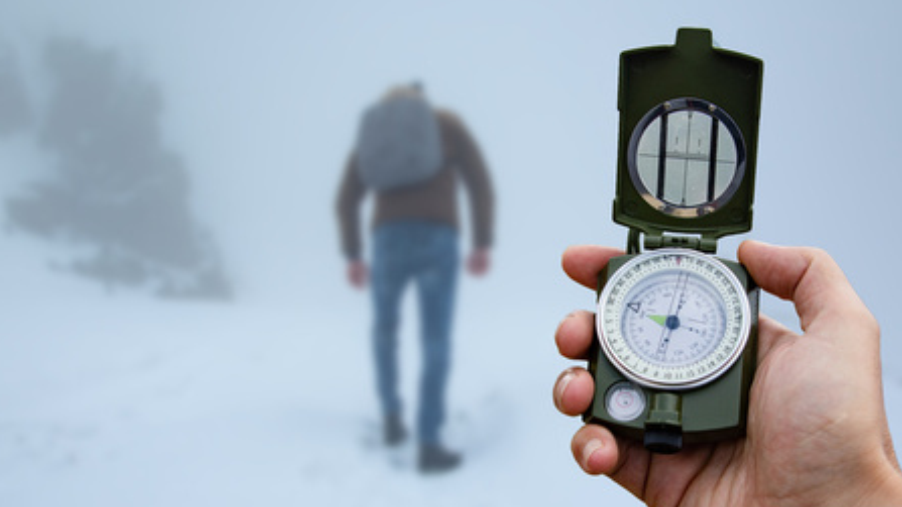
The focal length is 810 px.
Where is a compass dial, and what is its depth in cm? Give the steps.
Position in the image: (672, 318)
Opposite edges: (596, 320), (749, 318)
Size in pixels = sqrt((749 - 596)^2 + (320 - 318)^2) = 153 px
Physical size: about 5.2 cm
Distance = focal length * physical size / size in pixels = 810 * 5.2 / 153 = 27.5 cm
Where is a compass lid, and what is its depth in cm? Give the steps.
Position in the image: (687, 140)
Opposite edges: (683, 233), (695, 29)
Size in pixels = sqrt((695 - 683)^2 + (233 - 29)^2) = 204 px
Physical size: about 7.5 cm
Distance = focal length * physical size / size in pixels = 810 * 7.5 / 204 = 29.8 cm
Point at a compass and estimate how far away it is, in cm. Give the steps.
Position in the image: (674, 247)
Opposite edges: (666, 449), (695, 29)
Size in pixels = sqrt((695 - 666)^2 + (449 - 29)^2) = 421 px
Physical size: about 14.7 cm
Distance = focal length * physical size / size in pixels = 810 * 14.7 / 421 = 28.3 cm
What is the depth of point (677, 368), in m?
0.266
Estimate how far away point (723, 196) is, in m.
0.297
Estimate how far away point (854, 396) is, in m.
0.245
